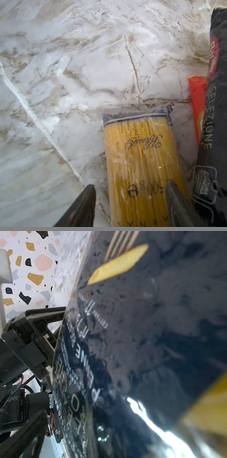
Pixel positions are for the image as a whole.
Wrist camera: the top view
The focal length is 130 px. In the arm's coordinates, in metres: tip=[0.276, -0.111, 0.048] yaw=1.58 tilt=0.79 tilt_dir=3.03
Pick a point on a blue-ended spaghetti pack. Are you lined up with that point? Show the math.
Blue-ended spaghetti pack: at (141, 157)
Where the gripper would land, going straight down: (128, 190)
Offset right in the picture ~ 0.010 m
Offset up in the picture ~ 0.025 m
Picture right, in the arm's axes = (cos(yaw), sin(yaw)) = (cos(1.58), sin(1.58)) = (-0.009, 1.000)
Picture up, in the arm's axes = (-sin(yaw), cos(yaw)) = (-1.000, -0.009)
Move = offset right * picture right + offset up * picture up = 0.010 * (-0.009, 1.000) + 0.025 * (-1.000, -0.009) = (-0.025, 0.010) m
Goal = tip + move = (0.276, -0.111) + (-0.025, 0.010) = (0.251, -0.101) m
Distance to move = sqrt((-0.025)**2 + 0.010**2) = 0.027 m
Lined up (within 0.02 m)? 0.027 >= 0.02, so no
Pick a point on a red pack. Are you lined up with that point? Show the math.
Red pack: at (197, 102)
Where the gripper would land, going straight down: (128, 190)
Offset right in the picture ~ 0.085 m
Offset up in the picture ~ 0.084 m
Picture right, in the arm's axes = (cos(yaw), sin(yaw)) = (cos(1.58), sin(1.58)) = (-0.009, 1.000)
Picture up, in the arm's axes = (-sin(yaw), cos(yaw)) = (-1.000, -0.009)
Move = offset right * picture right + offset up * picture up = 0.085 * (-0.009, 1.000) + 0.084 * (-1.000, -0.009) = (-0.085, 0.084) m
Goal = tip + move = (0.276, -0.111) + (-0.085, 0.084) = (0.191, -0.027) m
Distance to move = sqrt((-0.085)**2 + 0.084**2) = 0.120 m
Lined up (within 0.02 m)? 0.120 >= 0.02, so no
